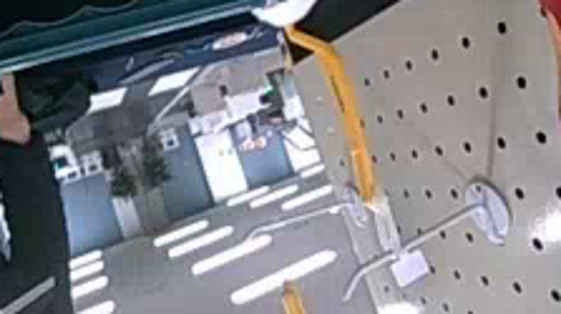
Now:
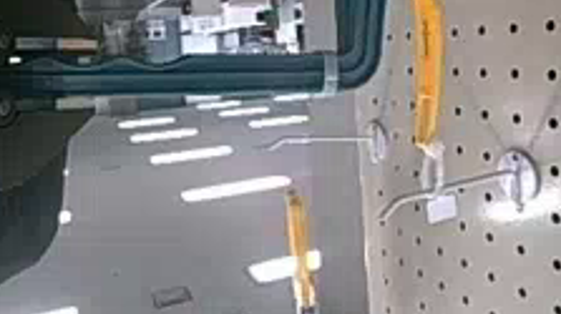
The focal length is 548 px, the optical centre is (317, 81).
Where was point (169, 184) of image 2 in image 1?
[215, 291]
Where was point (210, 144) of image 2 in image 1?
[247, 238]
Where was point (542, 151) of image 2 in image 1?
[501, 176]
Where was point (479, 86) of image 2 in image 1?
[424, 123]
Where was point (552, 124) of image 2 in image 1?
[500, 144]
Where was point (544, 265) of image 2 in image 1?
[544, 298]
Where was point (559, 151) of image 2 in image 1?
[516, 171]
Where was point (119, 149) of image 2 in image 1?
[160, 266]
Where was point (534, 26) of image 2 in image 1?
[452, 47]
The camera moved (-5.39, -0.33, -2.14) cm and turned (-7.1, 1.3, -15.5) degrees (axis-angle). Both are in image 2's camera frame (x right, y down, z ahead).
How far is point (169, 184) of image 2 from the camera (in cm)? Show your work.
Match in image 1: (215, 291)
Lens distortion: small
Corrected for the turn = (215, 291) rotated by (7.1, -1.3, 15.5) degrees = (164, 183)
Disparity in x = 164 - 169 = -5 px, too small to triangulate
Depth: about 388.5 cm
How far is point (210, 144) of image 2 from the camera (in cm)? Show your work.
Match in image 1: (247, 238)
Lens distortion: small
Corrected for the turn = (247, 238) rotated by (7.1, -1.3, 15.5) degrees = (207, 143)
Disparity in x = 207 - 210 = -3 px, too small to triangulate
Depth: about 416.8 cm
